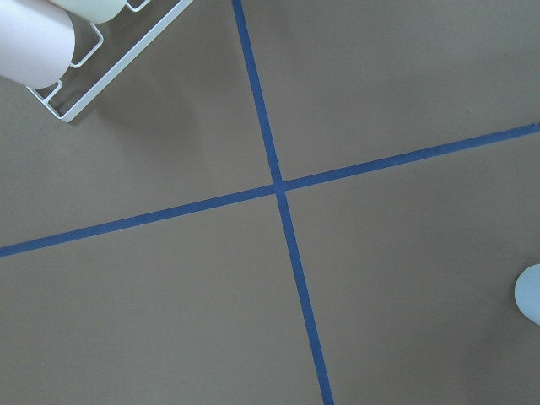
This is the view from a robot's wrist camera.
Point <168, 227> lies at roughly 405 millimetres from the camera.
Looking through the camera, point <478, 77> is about 400 millimetres away.
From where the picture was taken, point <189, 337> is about 397 millimetres away.
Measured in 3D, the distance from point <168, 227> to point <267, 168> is 119 millimetres.
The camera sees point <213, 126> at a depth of 410 millimetres.
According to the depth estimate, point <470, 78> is 401 millimetres from the camera.
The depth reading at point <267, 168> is 404 millimetres.
